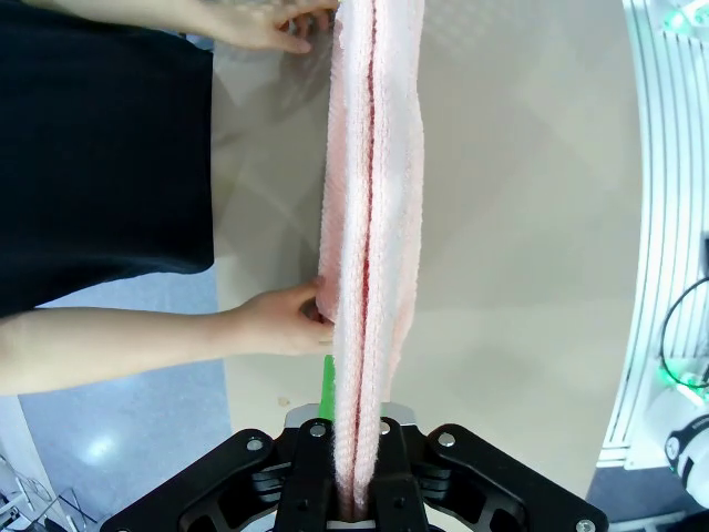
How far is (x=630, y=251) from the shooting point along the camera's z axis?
1.427 feet

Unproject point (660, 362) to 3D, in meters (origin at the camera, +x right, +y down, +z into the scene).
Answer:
(0.559, 0.165, 0.566)

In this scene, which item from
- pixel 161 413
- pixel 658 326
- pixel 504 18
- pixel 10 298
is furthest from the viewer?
pixel 161 413

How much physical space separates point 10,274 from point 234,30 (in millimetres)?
368

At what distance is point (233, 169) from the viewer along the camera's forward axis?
54.6cm

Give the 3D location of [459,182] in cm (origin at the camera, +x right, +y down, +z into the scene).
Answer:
(13.0, -11.2, 47.7)

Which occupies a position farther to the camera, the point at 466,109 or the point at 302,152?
the point at 302,152

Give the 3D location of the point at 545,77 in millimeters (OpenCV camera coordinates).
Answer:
(242, -246, 425)

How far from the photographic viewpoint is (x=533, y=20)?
0.412 meters

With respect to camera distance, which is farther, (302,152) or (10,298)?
(302,152)

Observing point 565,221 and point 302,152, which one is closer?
point 565,221

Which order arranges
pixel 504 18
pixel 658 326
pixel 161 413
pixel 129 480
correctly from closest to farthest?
pixel 504 18
pixel 658 326
pixel 161 413
pixel 129 480

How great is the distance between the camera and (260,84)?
1.685ft

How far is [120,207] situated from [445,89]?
16.60 inches

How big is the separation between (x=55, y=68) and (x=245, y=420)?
0.578m

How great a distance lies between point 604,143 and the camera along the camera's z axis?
0.421 metres

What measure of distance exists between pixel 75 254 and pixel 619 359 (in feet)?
2.271

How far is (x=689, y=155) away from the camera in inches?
19.62

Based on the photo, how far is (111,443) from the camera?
2004 mm

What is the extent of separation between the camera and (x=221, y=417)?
5.664 ft

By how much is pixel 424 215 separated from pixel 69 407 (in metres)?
2.687

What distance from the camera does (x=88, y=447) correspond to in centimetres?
209.3

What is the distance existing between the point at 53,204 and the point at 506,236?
520 mm
